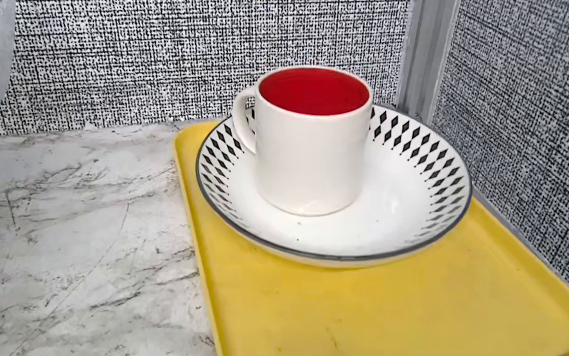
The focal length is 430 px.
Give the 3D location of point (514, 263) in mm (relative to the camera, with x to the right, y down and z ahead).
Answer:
(161, 57, 300)

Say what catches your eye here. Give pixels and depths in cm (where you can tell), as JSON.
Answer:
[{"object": "white mug", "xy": [313, 151], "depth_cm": 29.5}, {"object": "white plate", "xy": [419, 222]}]

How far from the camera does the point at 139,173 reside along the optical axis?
39.3cm

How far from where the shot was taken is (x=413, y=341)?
24.9 centimetres

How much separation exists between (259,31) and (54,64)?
0.197 meters

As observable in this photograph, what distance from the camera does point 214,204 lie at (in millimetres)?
283

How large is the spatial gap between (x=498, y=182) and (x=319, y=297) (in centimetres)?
26.5

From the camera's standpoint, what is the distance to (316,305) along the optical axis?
0.268m

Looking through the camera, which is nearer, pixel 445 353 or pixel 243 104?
pixel 445 353

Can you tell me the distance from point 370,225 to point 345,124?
78 mm

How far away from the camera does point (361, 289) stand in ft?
0.913

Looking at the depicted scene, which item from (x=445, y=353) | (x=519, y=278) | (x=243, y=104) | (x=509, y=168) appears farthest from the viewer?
(x=509, y=168)

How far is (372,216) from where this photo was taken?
1.086ft

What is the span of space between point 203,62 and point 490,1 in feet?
0.951

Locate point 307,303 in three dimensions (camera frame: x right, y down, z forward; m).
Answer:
(0.014, 0.074, 0.269)

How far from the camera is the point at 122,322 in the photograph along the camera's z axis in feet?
0.853

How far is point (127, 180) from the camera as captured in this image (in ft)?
1.257
